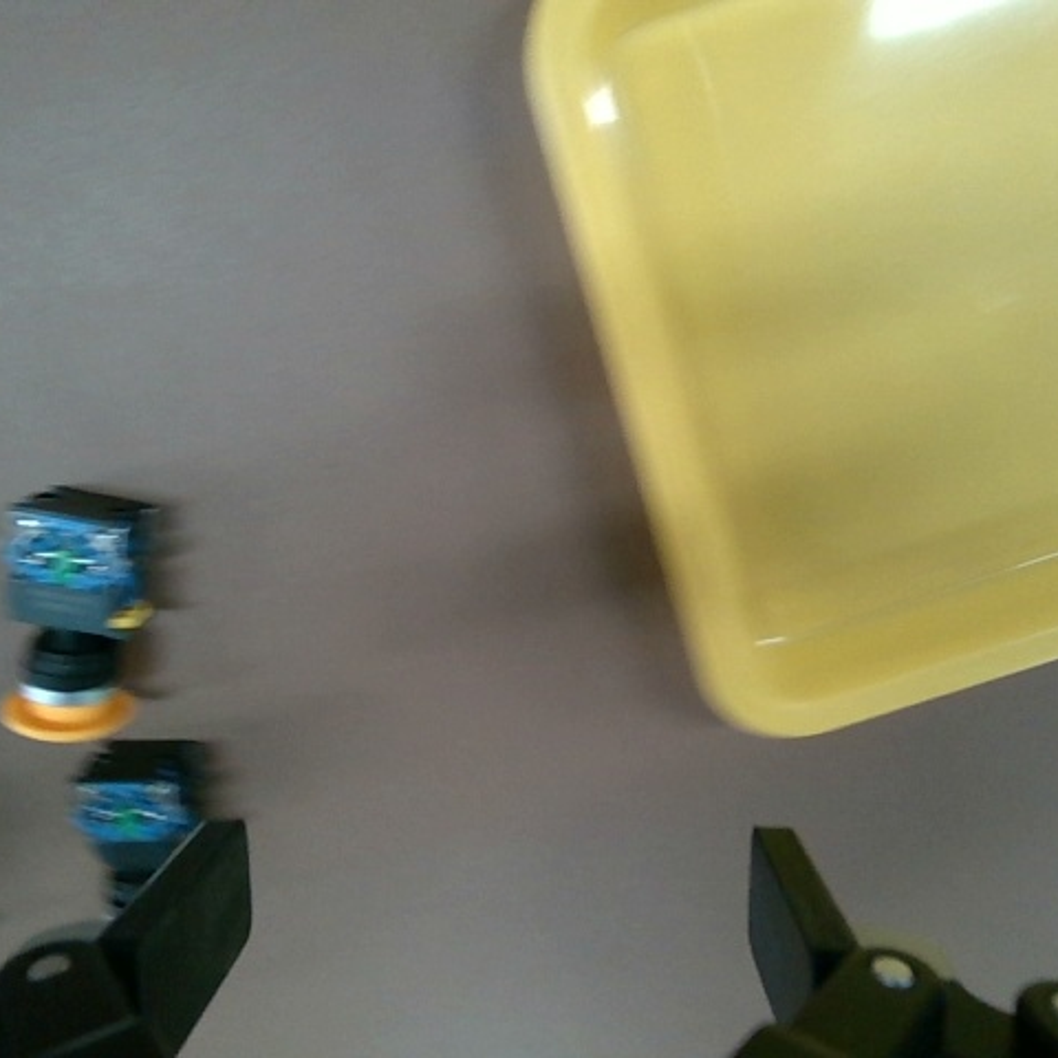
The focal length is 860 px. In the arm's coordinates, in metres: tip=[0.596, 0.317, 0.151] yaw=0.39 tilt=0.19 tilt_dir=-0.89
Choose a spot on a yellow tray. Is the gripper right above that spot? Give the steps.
Yellow tray: pixel (922, 254)
Going straight down, the gripper lands at: (505, 572)
Offset right in the image ≈ 0.142 m
Offset up in the image ≈ 0.109 m
Image right, in the arm's axes = (cos(yaw), sin(yaw)) = (cos(0.39), sin(0.39)) = (0.925, 0.380)
Image up, in the arm's axes = (-sin(yaw), cos(yaw)) = (-0.380, 0.925)
Move = offset right * image right + offset up * image up = 0.142 * (0.925, 0.380) + 0.109 * (-0.380, 0.925) = (0.090, 0.155) m
Target = tip + move = (0.596, 0.317) + (0.090, 0.155) = (0.686, 0.472) m
Length of the move = sqrt(0.090^2 + 0.155^2) = 0.179 m
Lined up (within 0.02 m)? 0.179 >= 0.02, so no
